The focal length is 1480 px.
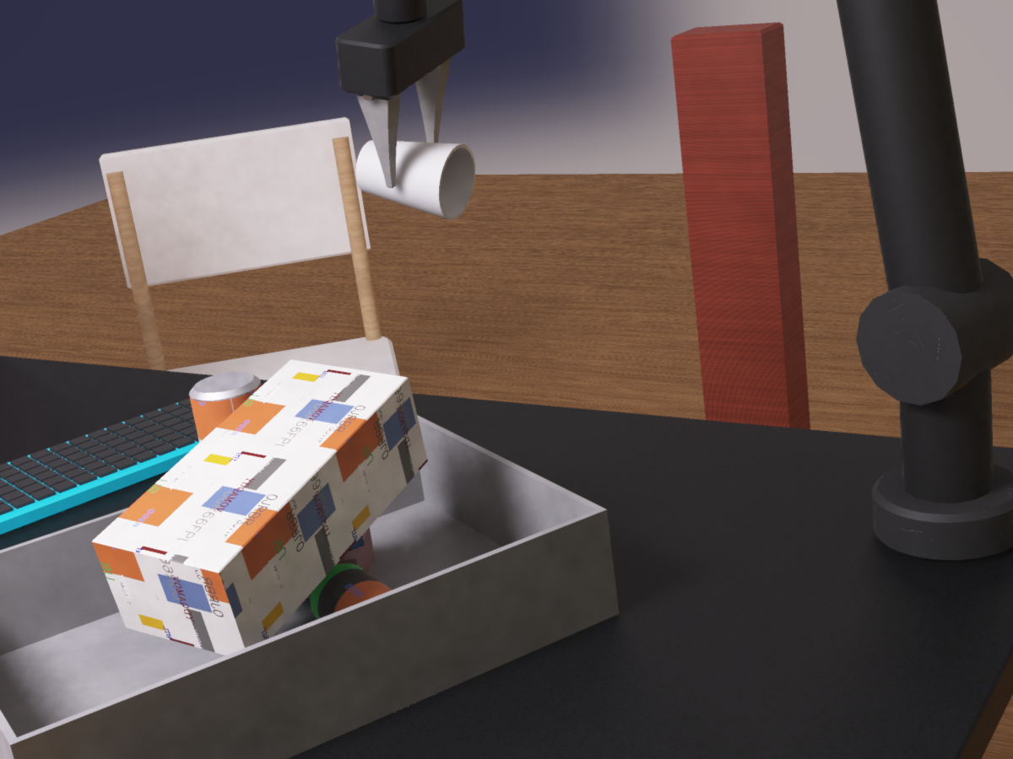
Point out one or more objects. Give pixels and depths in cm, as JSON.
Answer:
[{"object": "cup", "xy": [422, 176], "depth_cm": 127.6}]

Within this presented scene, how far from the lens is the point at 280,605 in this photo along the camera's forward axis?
878 millimetres

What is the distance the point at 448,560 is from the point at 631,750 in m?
0.281

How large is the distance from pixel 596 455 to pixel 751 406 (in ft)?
3.254

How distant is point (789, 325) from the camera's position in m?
2.118

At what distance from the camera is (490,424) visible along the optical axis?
1.316 metres

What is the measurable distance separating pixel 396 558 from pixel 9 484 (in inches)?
16.42

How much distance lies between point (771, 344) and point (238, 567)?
1390 mm

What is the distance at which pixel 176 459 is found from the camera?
51.59 inches

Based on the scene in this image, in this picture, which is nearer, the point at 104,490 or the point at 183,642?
the point at 183,642

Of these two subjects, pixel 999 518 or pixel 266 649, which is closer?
pixel 266 649

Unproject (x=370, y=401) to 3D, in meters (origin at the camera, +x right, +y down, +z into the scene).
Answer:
(-0.088, 0.014, 0.951)

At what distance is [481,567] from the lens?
895 millimetres

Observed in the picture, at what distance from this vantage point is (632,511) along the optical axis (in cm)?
110.6

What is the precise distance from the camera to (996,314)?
0.936 metres

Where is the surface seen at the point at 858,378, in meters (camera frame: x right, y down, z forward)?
(0.812, -0.003, 3.402)

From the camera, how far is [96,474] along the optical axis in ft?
4.209

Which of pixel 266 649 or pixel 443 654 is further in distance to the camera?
pixel 443 654
